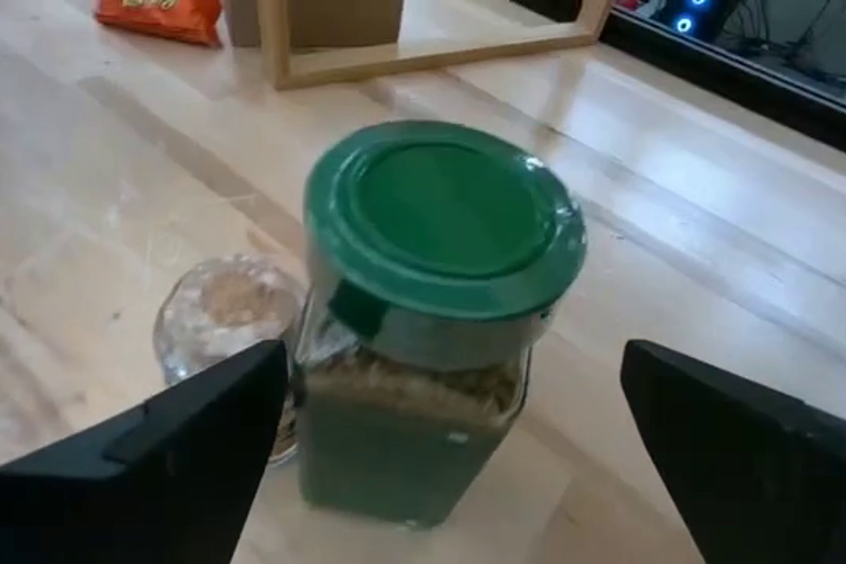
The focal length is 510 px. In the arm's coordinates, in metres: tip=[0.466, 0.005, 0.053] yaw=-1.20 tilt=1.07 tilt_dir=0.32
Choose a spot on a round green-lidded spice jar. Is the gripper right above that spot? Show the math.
Round green-lidded spice jar: at (439, 314)
Spot straight below the gripper: (460, 367)
Error right in the image ≈ -0.011 m
Error up in the image ≈ -0.017 m (measured in the arm's xy plane; from this camera angle, the point appears above the landing spot)
Image right, in the arm's axes = (cos(yaw), sin(yaw)) = (cos(-1.20), sin(-1.20)) = (0.362, -0.932)
Image up, in the arm's axes = (-sin(yaw), cos(yaw)) = (0.932, 0.362)
Move = error right · image right + error up · image up = -0.011 · (0.362, -0.932) + (-0.017) · (0.932, 0.362) = (-0.020, 0.004) m
Target = tip + move = (0.466, 0.005) + (-0.020, 0.004) = (0.446, 0.009) m
Distance to move = √((-0.020)² + 0.004²) = 0.02040 m
Lined up (within 0.02 m)? 0.02040 ≥ 0.02, so no
